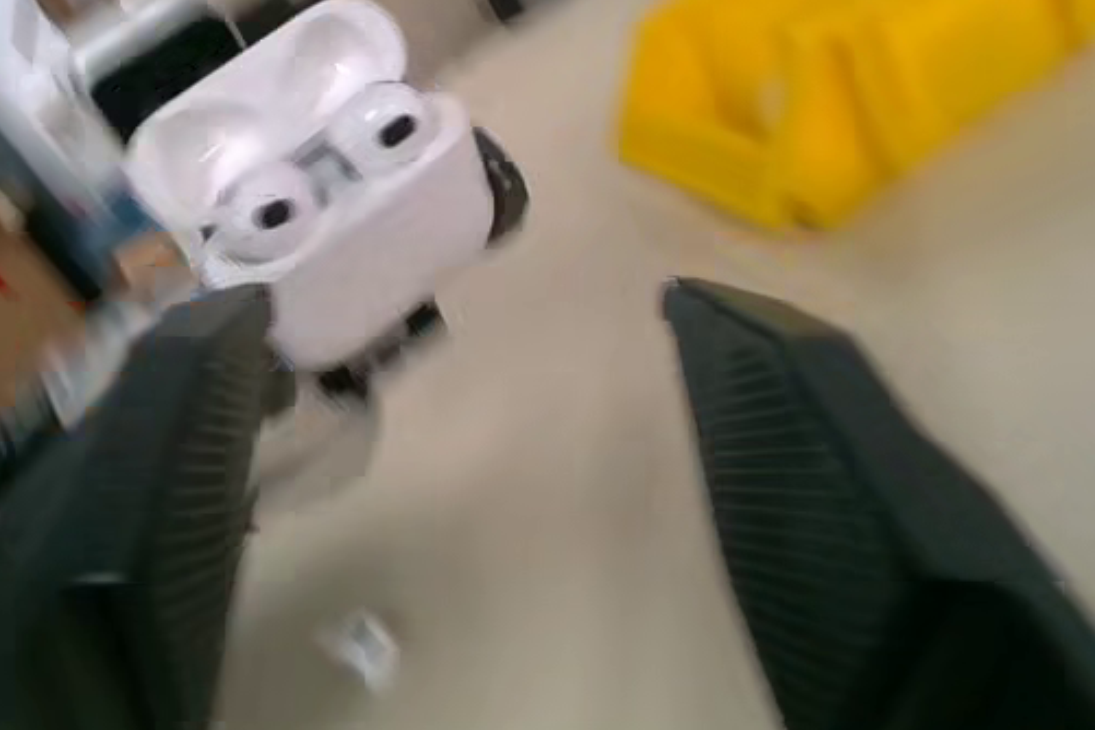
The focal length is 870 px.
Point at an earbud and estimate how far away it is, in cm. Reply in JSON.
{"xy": [383, 125], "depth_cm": 16.5}
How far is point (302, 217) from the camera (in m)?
0.16
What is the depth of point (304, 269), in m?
0.16
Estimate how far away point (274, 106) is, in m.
0.18
